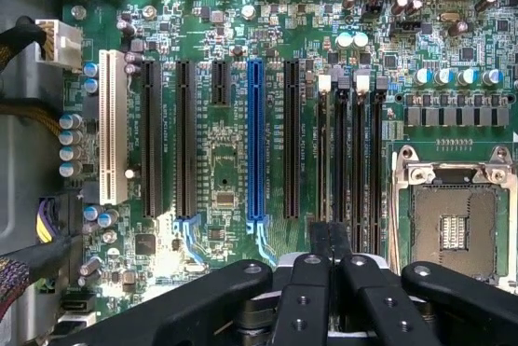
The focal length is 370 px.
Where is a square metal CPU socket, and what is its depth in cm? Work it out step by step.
Location: (454, 215)
Endpoints: (413, 230), (495, 231)
Apparent span = √((495 - 413)² + (231 - 230)²) = 82 px
Real span ≈ 4.9 cm
Depth = focal length × real span / apparent span = 370 × 4.9 / 82 = 22.1 cm
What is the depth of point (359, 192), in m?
0.211
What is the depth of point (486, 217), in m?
0.214
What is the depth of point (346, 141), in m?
0.211
